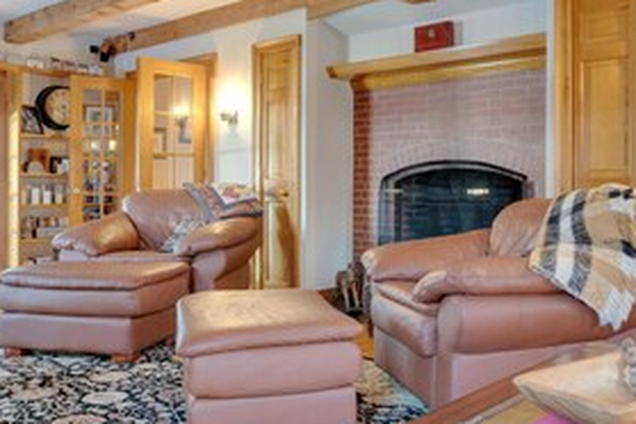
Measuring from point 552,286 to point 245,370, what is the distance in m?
1.18

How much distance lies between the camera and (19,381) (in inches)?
129

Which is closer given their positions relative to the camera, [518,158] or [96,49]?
[518,158]

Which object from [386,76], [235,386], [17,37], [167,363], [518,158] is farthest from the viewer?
[17,37]

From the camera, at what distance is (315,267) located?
17.4ft

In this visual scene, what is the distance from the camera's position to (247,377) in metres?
2.24

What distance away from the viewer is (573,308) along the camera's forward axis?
249 cm

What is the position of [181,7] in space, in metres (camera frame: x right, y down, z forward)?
(-1.15, -1.75, 5.82)

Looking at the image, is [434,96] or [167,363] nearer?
[167,363]

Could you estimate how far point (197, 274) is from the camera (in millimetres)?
4058

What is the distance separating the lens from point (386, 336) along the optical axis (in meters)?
3.07

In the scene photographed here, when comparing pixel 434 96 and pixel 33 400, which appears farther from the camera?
pixel 434 96

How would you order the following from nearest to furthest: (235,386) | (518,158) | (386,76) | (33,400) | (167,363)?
(235,386), (33,400), (167,363), (518,158), (386,76)

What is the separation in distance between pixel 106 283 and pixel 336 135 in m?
2.50

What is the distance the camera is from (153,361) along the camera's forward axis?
3588 mm

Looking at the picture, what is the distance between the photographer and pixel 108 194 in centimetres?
677

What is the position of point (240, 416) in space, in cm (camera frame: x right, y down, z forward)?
(-25, 67, 225)

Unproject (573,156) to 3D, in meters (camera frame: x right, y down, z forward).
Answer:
(1.43, -0.31, 3.64)

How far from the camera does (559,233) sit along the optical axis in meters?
2.78

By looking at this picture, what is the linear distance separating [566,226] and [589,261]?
28cm

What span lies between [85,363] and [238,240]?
110 centimetres

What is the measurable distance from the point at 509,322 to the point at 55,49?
19.1ft

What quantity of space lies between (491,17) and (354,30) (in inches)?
50.0
